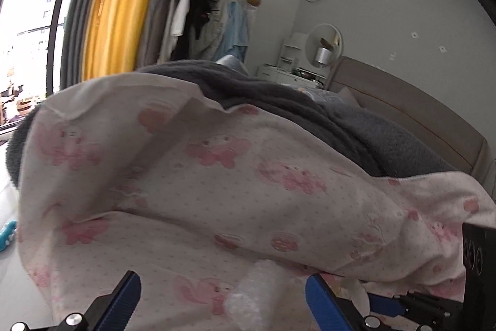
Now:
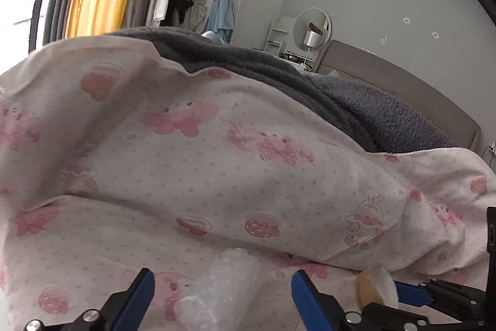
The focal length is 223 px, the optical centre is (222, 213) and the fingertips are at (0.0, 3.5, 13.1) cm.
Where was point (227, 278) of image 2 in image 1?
[262, 281]
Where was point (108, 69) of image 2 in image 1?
[161, 106]
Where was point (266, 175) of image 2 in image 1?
[289, 202]
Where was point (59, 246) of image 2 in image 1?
[114, 256]
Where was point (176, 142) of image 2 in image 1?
[217, 173]
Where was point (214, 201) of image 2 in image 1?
[248, 222]
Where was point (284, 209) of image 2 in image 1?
[302, 229]
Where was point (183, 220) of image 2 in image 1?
[221, 237]
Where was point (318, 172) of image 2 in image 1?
[330, 199]
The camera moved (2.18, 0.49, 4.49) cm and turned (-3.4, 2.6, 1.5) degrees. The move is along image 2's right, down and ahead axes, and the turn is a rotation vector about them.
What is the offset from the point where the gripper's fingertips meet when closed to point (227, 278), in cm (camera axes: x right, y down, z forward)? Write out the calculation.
In image 1: (262, 281)
Lens distortion: too large to triangulate
Depth by eye ≈ 12.2 cm
Right of the camera = (x - centre x) * depth / focal length = (227 - 222) * 12.2 / 223 = 0.3 cm
Down from the camera = (y - centre y) * depth / focal length = (278 - 213) * 12.2 / 223 = 3.6 cm
From the fingertips = (right, down, depth) - fingertips = (0.3, 3.6, 12.2) - (0.0, 3.5, 13.1) = (0.3, 0.1, -0.9) cm
Between the fingers? yes
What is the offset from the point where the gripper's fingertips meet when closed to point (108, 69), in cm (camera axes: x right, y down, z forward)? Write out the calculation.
In image 1: (161, 106)
Lens distortion: too large to triangulate
Depth by eye ≈ 13.1 cm
Right of the camera ≈ -8.9 cm
Down from the camera ≈ -11.3 cm
From the fingertips = (right, down, depth) - fingertips = (-8.9, -11.3, 13.1) - (0.0, 3.5, 13.1) = (-8.9, -14.8, 0.0) cm
Between the fingers? no
